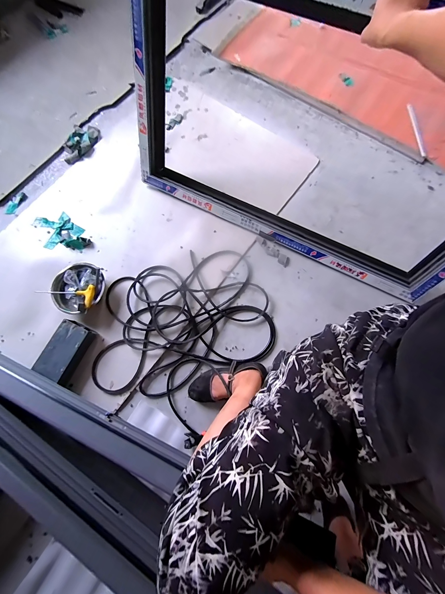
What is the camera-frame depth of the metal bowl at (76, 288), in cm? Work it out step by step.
Opposite edges: (51, 286), (105, 286)
Real size across the line of sight ≈ 19.0 cm
Size in the image = 105 - 51 = 54 px
Focal length ≈ 230 px
Depth = focal length * real size / size in the image = 230 * 19.0 / 54 = 80.9 cm
